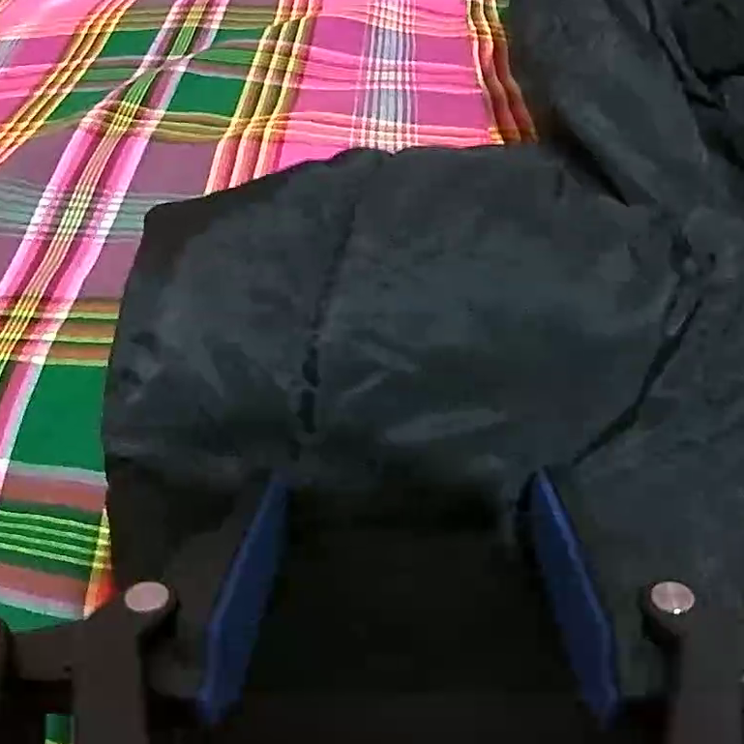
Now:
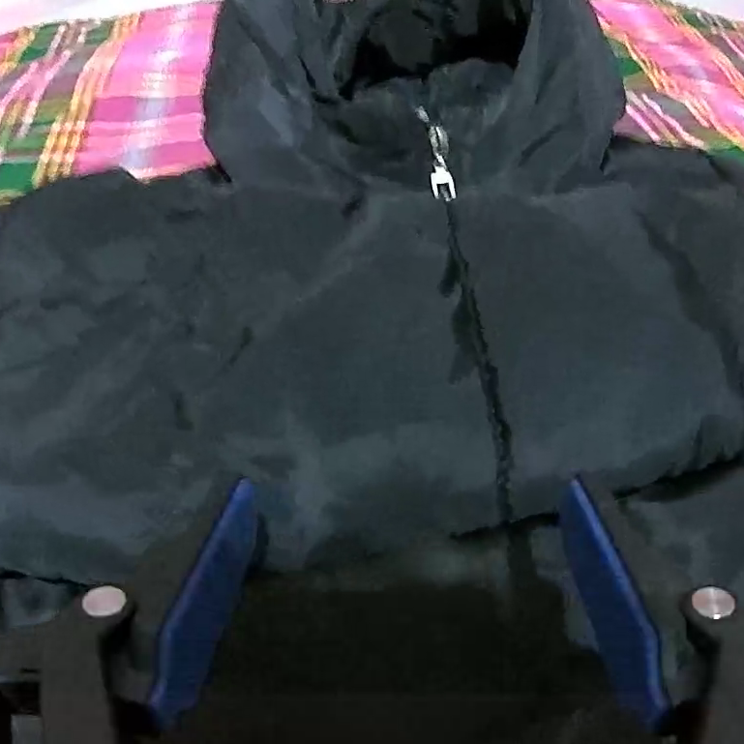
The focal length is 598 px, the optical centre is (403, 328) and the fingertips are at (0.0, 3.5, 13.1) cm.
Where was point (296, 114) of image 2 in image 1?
[678, 110]
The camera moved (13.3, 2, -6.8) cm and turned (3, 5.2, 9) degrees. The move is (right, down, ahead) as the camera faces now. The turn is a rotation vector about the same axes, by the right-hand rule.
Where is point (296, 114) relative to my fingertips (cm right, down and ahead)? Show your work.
Match in image 1: (678, 110)
Lens distortion: too large to triangulate
Depth by eye ≈ 29.6 cm
Right of the camera ≈ -5.6 cm
Down from the camera ≈ -11.3 cm
From the fingertips = (right, down, depth) - fingertips = (-5.6, -11.3, 29.6) - (0.0, 3.5, 13.1) = (-5.6, -14.8, 16.5) cm
Between the fingers? no
